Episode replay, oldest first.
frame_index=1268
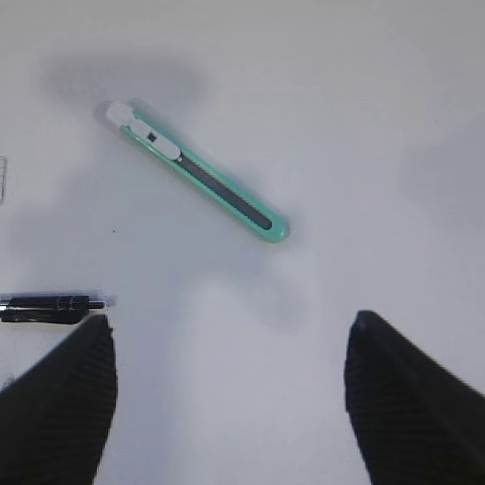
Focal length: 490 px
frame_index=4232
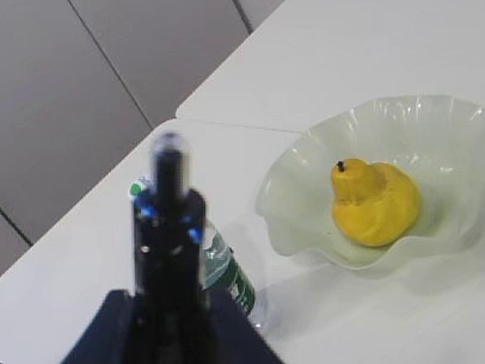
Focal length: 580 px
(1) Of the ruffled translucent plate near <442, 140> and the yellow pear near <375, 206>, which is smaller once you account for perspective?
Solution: The yellow pear.
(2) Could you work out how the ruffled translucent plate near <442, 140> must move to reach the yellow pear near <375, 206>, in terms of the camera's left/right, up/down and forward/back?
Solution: 8.4 centimeters to the left, 5.9 centimeters down, 6.1 centimeters back.
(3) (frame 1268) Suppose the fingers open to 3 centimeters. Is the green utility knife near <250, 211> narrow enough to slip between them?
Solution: Yes.
